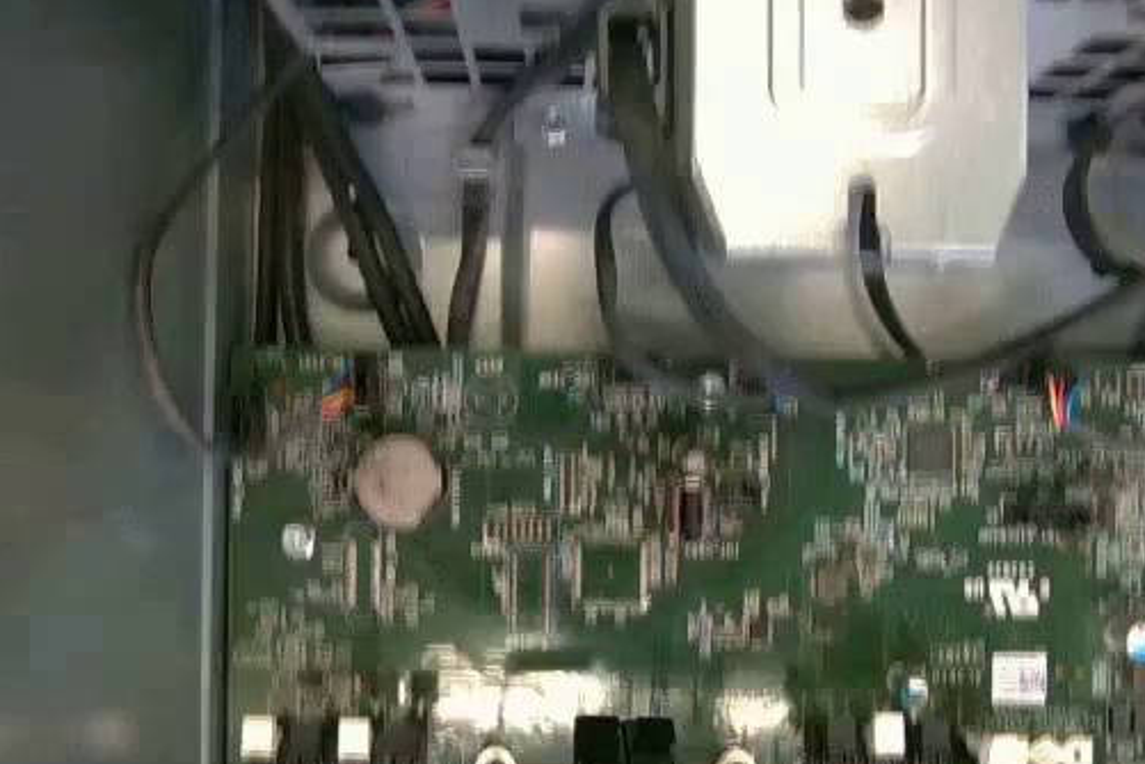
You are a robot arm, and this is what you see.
[request] Before the grasp: does the coin battery fit within a 10 mm grip aperture?
[reply] no
[request] distance from camera to the coin battery (mm)? Roughly is fine.
[reply] 204 mm
